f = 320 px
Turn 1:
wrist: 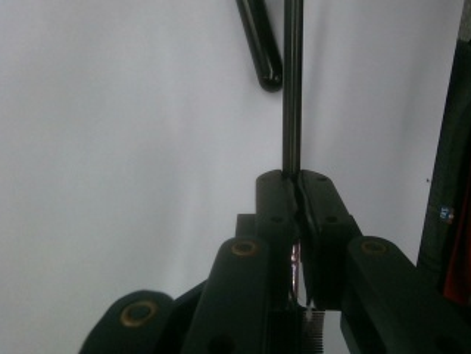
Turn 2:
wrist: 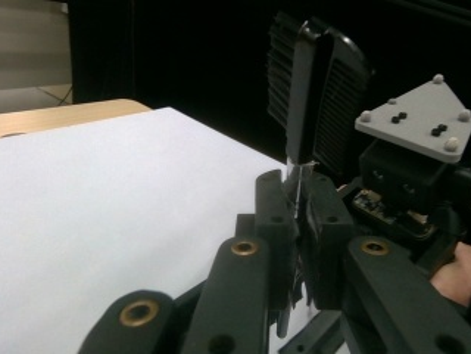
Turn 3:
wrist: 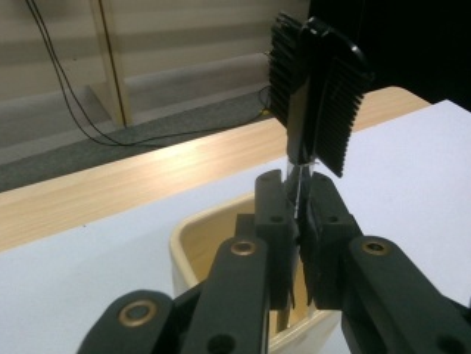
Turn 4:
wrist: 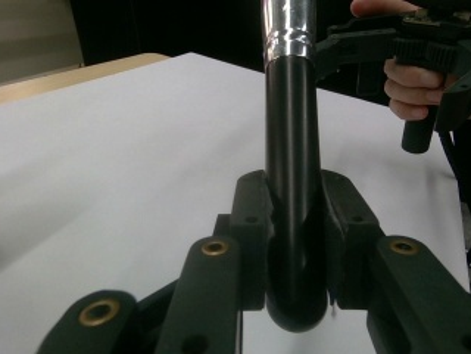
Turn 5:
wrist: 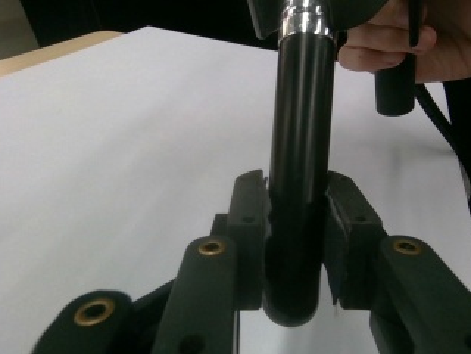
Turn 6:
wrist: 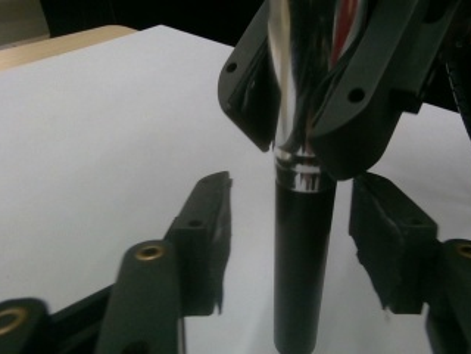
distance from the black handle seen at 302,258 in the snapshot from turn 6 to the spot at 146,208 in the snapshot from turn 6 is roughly 16 cm
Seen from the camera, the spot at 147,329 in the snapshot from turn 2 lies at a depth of 5 cm.
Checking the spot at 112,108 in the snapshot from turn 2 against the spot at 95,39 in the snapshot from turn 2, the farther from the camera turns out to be the spot at 95,39 in the snapshot from turn 2.
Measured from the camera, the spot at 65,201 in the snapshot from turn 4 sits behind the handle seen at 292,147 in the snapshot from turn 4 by 18 cm.
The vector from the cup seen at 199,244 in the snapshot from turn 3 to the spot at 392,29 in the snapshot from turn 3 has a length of 128 cm.
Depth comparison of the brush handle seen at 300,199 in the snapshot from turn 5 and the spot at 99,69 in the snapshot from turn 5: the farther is the spot at 99,69 in the snapshot from turn 5.
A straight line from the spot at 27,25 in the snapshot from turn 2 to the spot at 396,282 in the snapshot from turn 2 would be 173 cm long.
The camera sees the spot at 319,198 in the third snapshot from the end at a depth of 8 cm.
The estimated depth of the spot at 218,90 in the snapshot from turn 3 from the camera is 177 cm.
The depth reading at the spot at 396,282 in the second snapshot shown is 6 cm.
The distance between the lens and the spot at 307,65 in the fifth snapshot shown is 9 cm.
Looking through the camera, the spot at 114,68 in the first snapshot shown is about 19 cm away.
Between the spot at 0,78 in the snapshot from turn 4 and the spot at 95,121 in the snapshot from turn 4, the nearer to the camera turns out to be the spot at 95,121 in the snapshot from turn 4.
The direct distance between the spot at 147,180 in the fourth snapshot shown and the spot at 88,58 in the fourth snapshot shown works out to 122 cm.
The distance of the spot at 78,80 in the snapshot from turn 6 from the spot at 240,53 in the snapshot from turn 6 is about 34 cm.
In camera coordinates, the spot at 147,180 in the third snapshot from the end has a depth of 29 cm.
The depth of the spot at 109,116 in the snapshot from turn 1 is 18 cm.
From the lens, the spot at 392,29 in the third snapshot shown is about 115 cm away.
